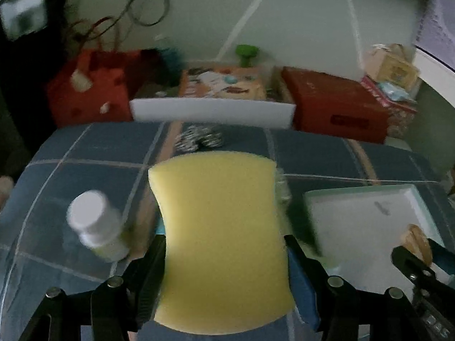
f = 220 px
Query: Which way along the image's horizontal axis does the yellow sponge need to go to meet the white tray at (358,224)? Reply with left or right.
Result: Right
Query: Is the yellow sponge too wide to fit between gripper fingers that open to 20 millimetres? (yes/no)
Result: Yes
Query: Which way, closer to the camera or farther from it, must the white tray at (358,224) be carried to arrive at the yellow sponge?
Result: Closer
